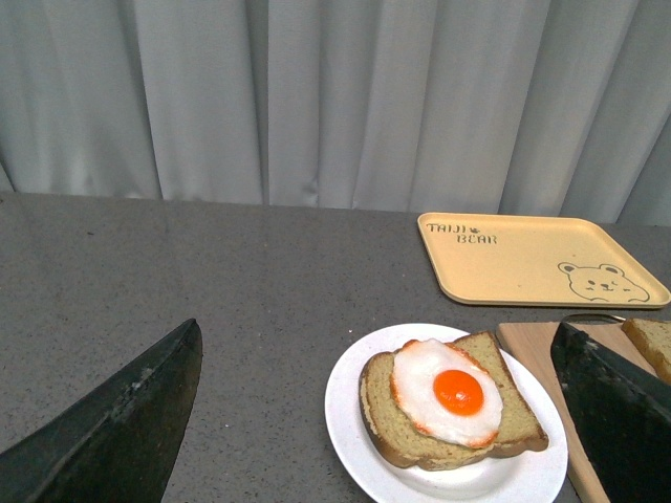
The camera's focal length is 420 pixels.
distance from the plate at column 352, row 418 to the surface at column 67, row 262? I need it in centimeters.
45.0

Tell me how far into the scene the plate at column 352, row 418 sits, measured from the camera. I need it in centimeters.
35.5

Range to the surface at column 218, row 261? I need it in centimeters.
58.2

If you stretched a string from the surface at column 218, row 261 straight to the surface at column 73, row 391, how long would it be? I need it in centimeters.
24.4

